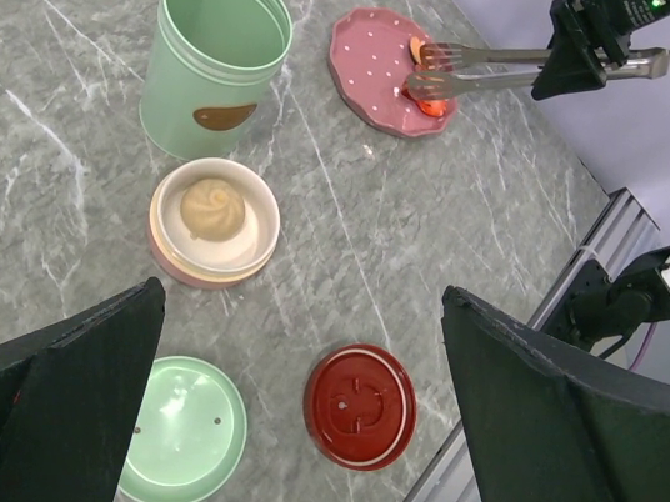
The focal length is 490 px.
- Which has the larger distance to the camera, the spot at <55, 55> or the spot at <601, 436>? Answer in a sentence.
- The spot at <55, 55>, it's more distant.
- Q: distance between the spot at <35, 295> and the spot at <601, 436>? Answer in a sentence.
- They're about 43.1 cm apart.
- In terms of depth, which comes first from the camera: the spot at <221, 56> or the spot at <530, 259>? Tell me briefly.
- The spot at <221, 56>, by the look of it.
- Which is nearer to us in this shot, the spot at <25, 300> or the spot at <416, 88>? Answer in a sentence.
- The spot at <25, 300> is the nearer one.
